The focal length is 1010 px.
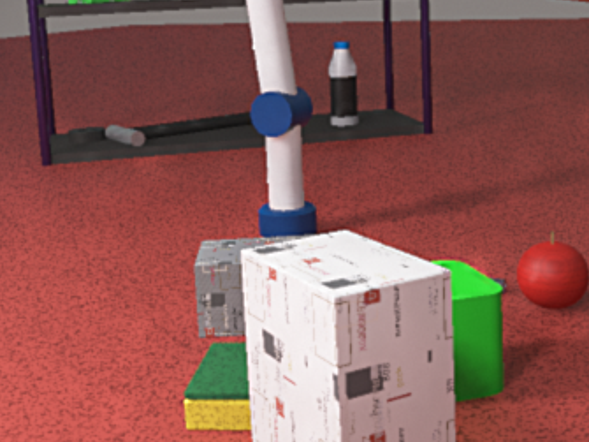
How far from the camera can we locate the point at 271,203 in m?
1.179

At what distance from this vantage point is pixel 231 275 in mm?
866

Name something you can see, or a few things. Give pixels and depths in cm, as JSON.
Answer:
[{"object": "box", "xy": [354, 411], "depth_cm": 48.5}]

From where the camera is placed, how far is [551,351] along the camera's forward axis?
809 mm

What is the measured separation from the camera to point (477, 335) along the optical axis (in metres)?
0.721

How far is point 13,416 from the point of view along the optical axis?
29.34 inches

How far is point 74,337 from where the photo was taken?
35.38 inches

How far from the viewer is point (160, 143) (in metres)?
1.787

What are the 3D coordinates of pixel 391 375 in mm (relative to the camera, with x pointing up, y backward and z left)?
(-74, -492, -46)

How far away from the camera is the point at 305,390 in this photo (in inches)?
20.06

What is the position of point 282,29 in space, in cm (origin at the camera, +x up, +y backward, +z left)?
(21.7, -113.2, 1.4)
